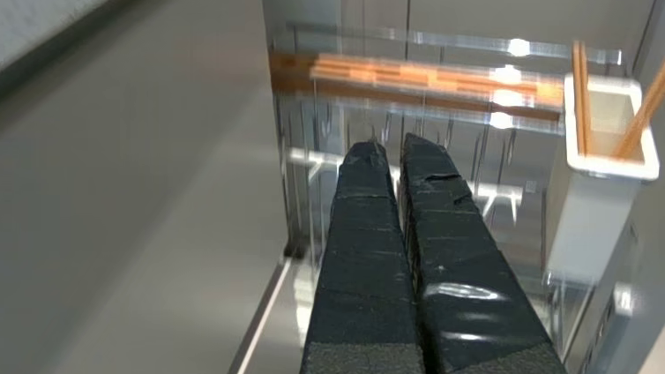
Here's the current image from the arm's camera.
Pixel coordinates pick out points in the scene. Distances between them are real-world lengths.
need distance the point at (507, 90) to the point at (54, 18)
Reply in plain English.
It's about 503 millimeters.

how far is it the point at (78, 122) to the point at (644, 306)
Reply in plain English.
Best guess: 564 millimeters.

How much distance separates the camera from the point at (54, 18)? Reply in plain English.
Around 204 millimeters.

